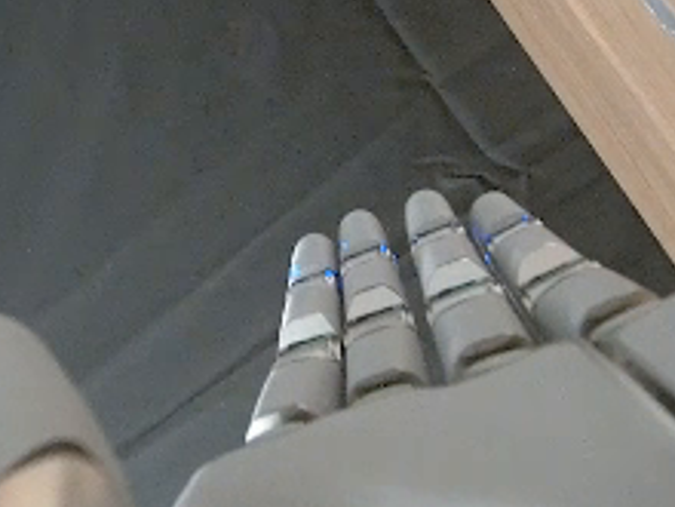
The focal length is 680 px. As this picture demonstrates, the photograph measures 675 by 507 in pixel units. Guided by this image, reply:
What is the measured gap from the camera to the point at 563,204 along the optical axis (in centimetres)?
57.6

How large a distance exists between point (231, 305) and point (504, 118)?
0.295 m

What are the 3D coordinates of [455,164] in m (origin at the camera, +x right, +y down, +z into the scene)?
(0.101, -0.073, 0.608)

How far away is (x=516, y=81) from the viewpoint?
603 mm

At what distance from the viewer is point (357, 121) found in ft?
2.108

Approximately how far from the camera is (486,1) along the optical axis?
24.51 inches

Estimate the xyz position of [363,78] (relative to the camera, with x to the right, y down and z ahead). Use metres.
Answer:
(0.022, -0.155, 0.648)

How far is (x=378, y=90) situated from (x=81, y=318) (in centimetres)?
37.4

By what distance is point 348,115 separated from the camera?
646 millimetres

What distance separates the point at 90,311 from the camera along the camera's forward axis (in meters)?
0.700

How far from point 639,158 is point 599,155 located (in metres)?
0.085

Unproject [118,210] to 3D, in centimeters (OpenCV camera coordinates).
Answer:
(-23.6, -4.3, 71.0)

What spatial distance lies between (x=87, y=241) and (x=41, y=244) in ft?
0.207

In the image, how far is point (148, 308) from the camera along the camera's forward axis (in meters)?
0.679

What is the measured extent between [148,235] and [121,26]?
234mm

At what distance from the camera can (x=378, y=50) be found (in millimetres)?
647

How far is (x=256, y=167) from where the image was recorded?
26.31 inches

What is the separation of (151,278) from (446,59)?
0.348 m

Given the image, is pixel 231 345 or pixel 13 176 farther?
pixel 13 176
